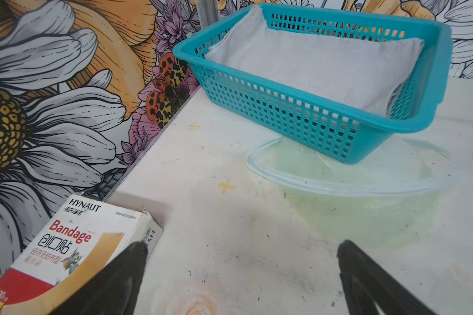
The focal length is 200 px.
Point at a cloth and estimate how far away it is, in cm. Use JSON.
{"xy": [352, 71], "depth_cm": 32.9}
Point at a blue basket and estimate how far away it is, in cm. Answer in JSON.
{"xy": [341, 130], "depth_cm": 22.7}
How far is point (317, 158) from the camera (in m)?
0.286
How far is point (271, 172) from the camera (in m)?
0.279
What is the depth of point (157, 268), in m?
0.214
